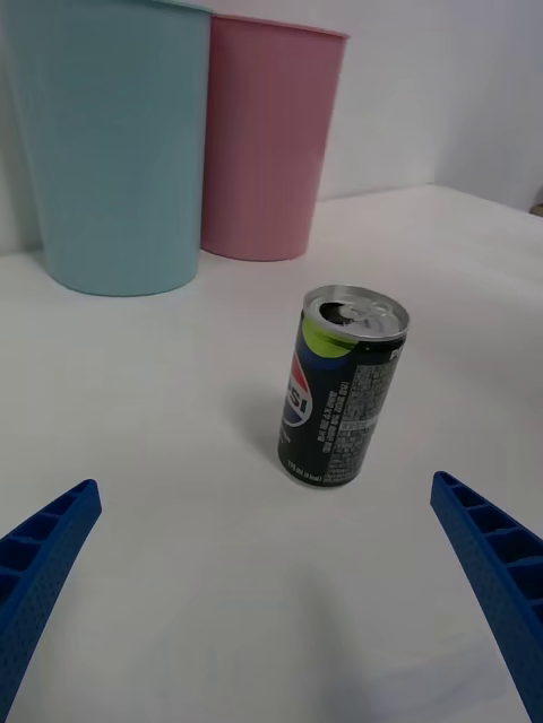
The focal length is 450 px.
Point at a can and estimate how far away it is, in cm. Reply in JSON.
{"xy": [345, 355], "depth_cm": 20.0}
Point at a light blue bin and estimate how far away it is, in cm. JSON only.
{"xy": [113, 121], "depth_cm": 32.8}
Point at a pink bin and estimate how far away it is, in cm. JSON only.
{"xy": [270, 106], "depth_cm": 42.0}
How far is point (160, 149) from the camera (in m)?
0.354
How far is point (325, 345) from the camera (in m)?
0.201
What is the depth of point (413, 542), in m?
0.228
